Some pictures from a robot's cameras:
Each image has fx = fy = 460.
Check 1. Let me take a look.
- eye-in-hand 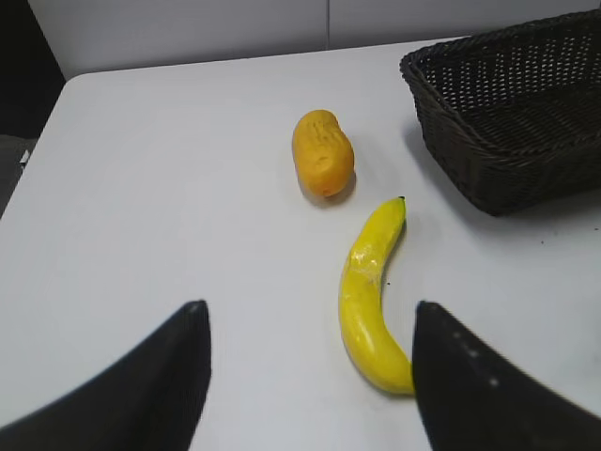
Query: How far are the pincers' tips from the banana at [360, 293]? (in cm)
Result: 25.8 centimeters
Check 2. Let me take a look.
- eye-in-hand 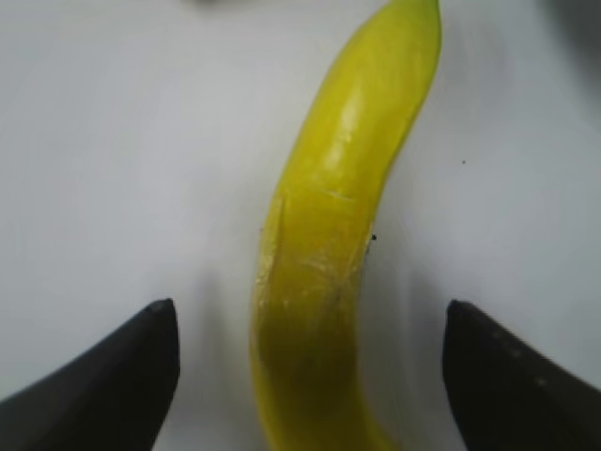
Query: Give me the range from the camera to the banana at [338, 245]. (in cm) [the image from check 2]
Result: 14.1 centimeters
